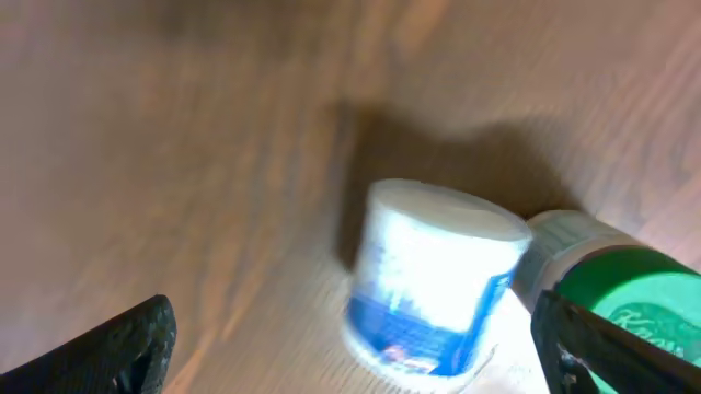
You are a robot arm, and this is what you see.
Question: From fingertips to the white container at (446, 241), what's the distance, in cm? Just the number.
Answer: 6.8

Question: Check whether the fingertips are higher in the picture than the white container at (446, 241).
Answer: no

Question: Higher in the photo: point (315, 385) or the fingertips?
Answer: the fingertips

